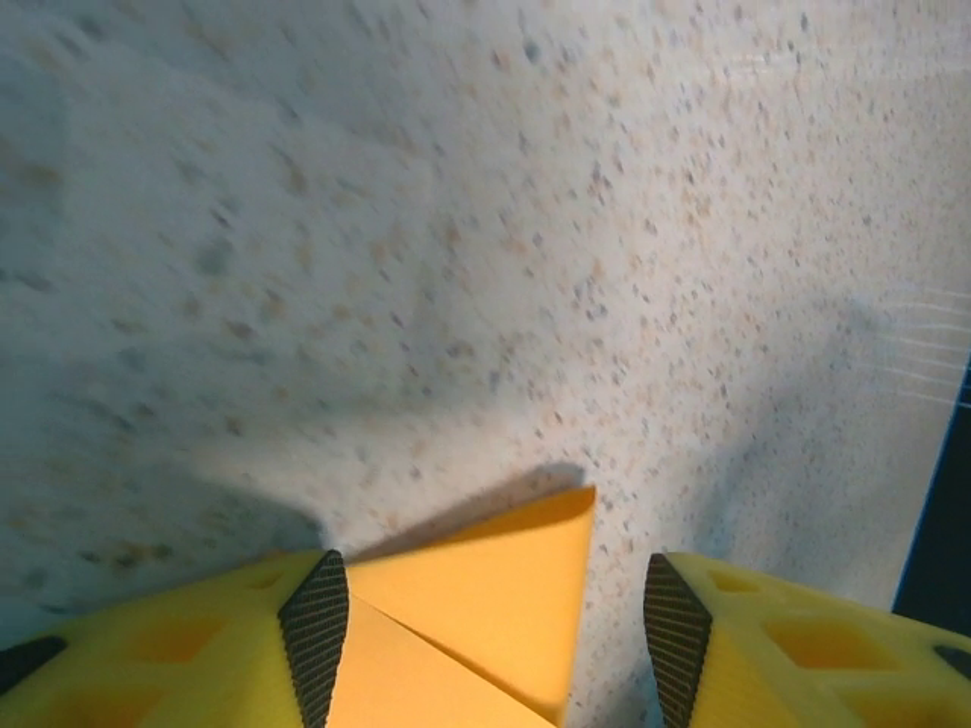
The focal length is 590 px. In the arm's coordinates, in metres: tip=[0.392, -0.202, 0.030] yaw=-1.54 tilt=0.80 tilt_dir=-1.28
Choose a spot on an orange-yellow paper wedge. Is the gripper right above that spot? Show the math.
Orange-yellow paper wedge: pixel (489, 604)
Where the gripper would land: (417, 530)
Offset right in the image ~ 0.013 m
Offset up in the image ~ -0.021 m
Image right, in the arm's axes = (cos(yaw), sin(yaw)) = (cos(-1.54), sin(-1.54)) = (0.031, -1.000)
Image up, in the arm's axes = (-sin(yaw), cos(yaw)) = (1.000, 0.031)
Move = offset right * image right + offset up * image up = 0.013 * (0.031, -1.000) + (-0.021) * (1.000, 0.031) = (-0.021, -0.014) m
Goal = tip + move = (0.392, -0.202) + (-0.021, -0.014) = (0.371, -0.216) m
Length of the move = sqrt((-0.021)**2 + (-0.014)**2) = 0.025 m
Lined up (within 0.02 m)? 0.025 >= 0.02, so no
